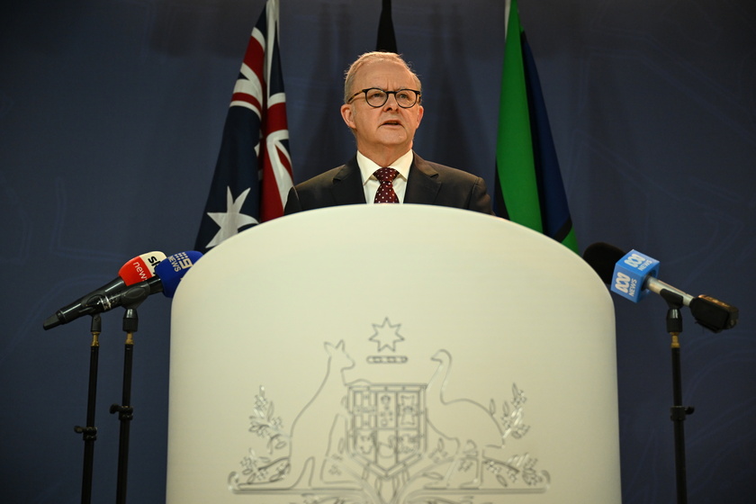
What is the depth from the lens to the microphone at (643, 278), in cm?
281.8
